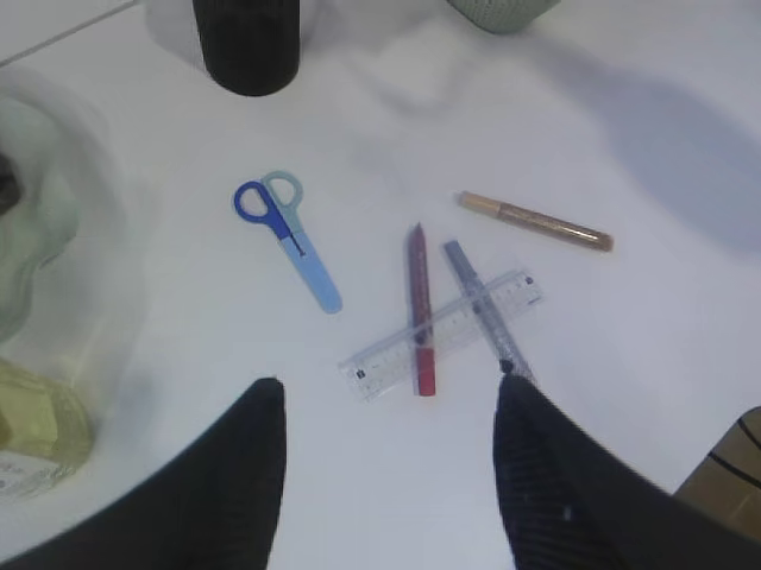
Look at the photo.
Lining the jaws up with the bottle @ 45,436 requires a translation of 0.179 meters left and 0.121 meters down.
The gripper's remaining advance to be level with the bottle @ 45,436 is 0.154 meters.
